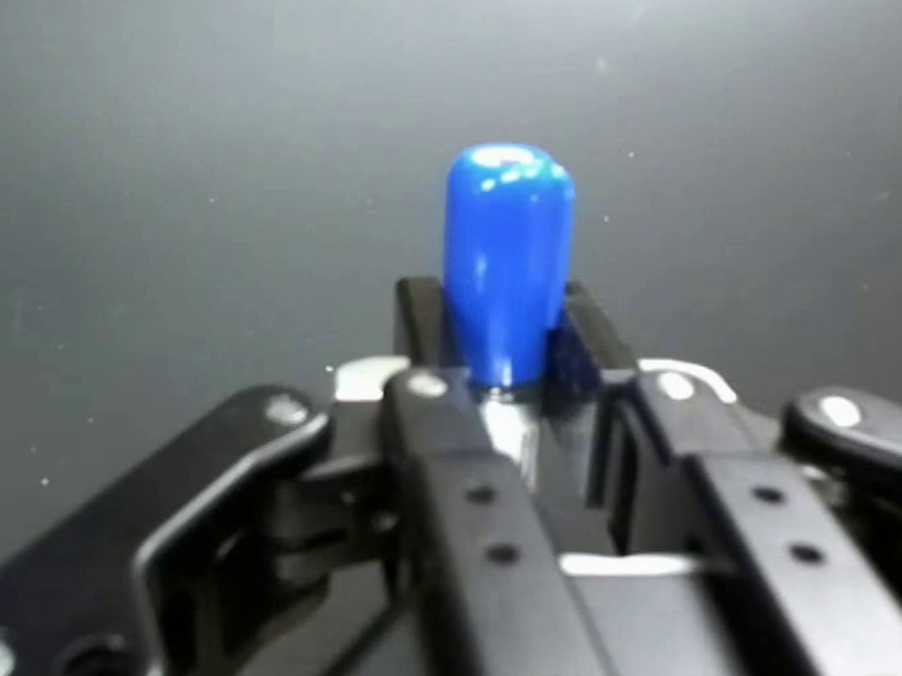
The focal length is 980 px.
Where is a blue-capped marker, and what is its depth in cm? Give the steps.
Pixel: (511, 185)
Opposite edges: (499, 385), (513, 145)
Size in pixels = √((513 − 499)² + (385 − 145)²) = 240 px
Actual size ≈ 3.8 cm
Depth = focal length × actual size ÷ size in pixels = 980 × 3.8 ÷ 240 = 15.5 cm
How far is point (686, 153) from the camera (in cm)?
46.0
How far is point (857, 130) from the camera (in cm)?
47.8
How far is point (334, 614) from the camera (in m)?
0.390
